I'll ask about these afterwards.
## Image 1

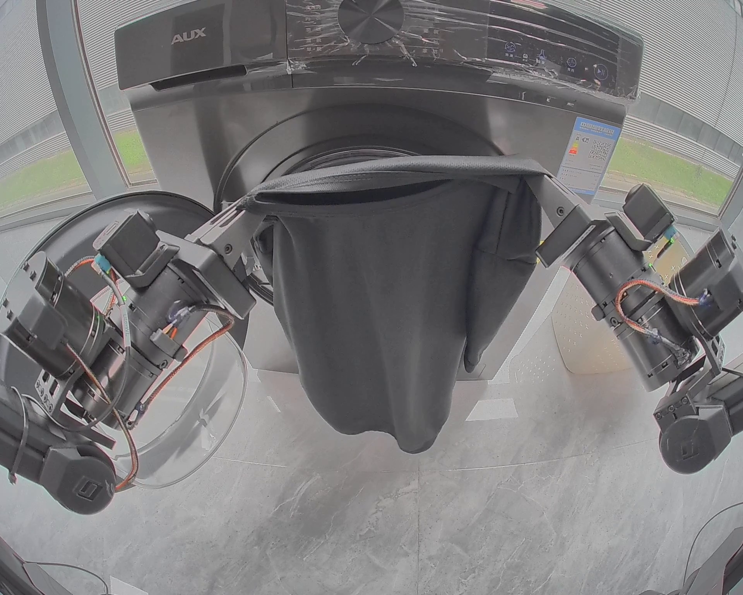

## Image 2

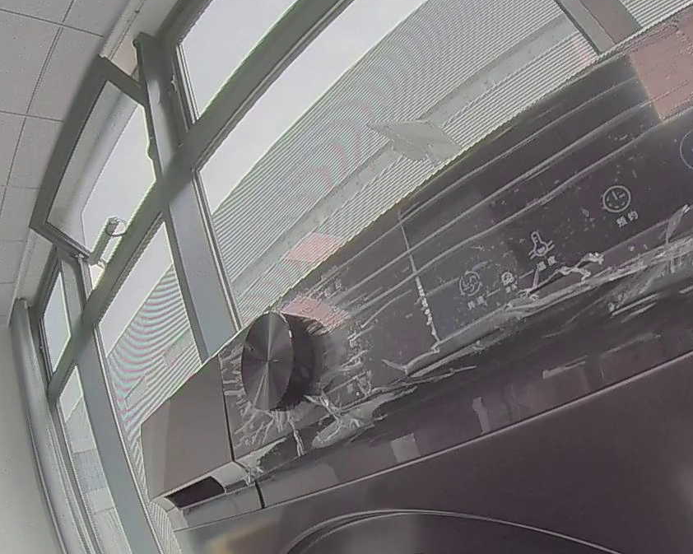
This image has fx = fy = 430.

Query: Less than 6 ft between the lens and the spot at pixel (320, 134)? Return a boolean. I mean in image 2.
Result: True
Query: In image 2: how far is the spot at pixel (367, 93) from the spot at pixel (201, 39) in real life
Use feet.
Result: 3 ft.
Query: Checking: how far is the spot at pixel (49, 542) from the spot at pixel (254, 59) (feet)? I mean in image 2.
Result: 10 ft.
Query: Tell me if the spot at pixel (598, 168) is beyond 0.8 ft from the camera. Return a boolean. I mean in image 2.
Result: False
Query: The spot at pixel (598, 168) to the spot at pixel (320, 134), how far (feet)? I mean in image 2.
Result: 4 ft.
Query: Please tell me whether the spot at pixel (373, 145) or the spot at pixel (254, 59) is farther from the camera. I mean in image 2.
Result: The spot at pixel (254, 59).
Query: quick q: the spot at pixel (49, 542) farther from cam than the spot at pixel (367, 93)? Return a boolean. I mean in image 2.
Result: True
